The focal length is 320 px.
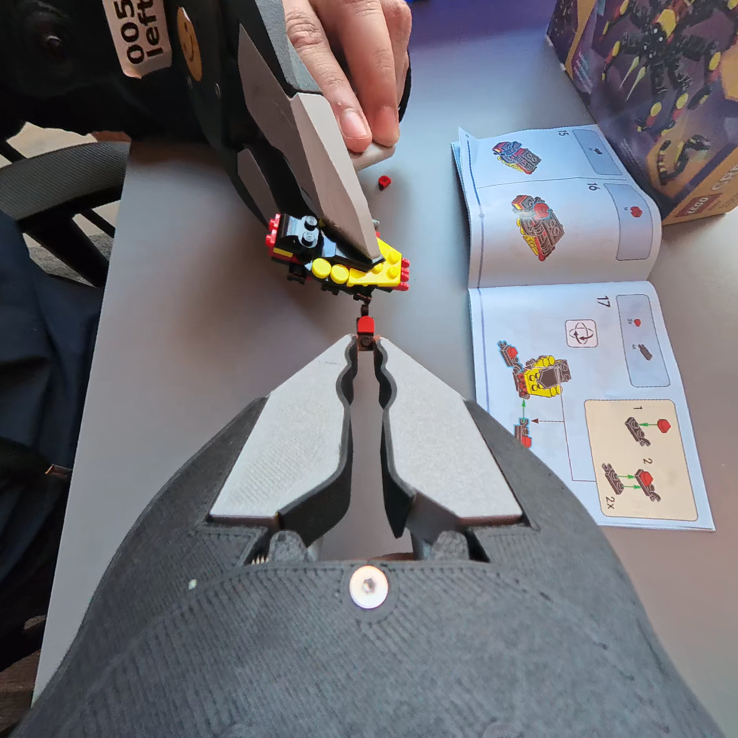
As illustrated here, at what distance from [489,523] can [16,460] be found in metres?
0.311

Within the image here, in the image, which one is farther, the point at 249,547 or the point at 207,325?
the point at 207,325

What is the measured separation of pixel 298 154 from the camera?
12.9 centimetres

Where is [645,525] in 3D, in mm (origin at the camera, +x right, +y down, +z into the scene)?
(134, 76, 154)

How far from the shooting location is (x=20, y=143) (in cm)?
127.9

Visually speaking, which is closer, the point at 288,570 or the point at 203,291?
the point at 288,570

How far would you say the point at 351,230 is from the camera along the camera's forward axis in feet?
0.427

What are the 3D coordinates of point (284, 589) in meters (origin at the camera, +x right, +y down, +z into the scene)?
(-0.013, 0.034, 0.049)

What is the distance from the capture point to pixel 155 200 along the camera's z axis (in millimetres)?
260

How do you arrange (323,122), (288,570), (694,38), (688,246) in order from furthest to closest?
(688,246) → (694,38) → (323,122) → (288,570)

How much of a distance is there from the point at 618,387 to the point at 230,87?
0.248 metres

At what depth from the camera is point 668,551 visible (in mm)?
150

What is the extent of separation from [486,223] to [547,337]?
0.076 meters

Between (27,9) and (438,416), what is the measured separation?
212mm

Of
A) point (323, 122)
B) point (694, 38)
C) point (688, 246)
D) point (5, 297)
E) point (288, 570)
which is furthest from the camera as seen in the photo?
point (5, 297)

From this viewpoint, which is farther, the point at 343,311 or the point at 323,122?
the point at 343,311

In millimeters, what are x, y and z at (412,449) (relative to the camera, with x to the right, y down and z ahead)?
(11, 20, 79)

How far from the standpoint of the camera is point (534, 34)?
0.264 m

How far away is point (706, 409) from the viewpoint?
0.166m

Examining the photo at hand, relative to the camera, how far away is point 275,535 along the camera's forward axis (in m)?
0.061

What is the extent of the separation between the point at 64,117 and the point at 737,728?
556 mm

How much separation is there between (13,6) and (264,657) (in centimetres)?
22.0

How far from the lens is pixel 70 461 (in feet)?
0.815
